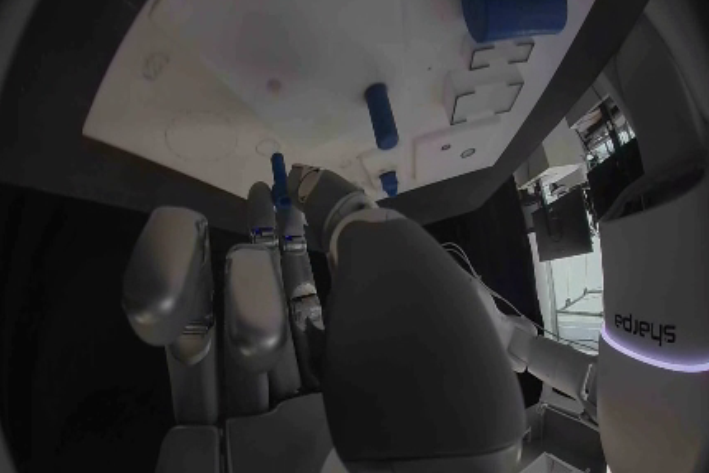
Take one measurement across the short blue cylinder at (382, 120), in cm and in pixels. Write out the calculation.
Actual size ≈ 4.0 cm
Opposite edges: (373, 84), (389, 148)
Size in pixels = √((389 − 373)² + (148 − 84)²) = 66 px
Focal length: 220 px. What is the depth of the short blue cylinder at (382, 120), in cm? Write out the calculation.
Distance = focal length × actual size ÷ size in pixels = 220 × 4.0 ÷ 66 = 13.3 cm
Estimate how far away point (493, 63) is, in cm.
11.8
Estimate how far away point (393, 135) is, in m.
0.133
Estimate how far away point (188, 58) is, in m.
0.091
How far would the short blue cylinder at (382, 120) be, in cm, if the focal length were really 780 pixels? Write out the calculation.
Distance = focal length × actual size ÷ size in pixels = 780 × 4.0 ÷ 66 = 47.3 cm
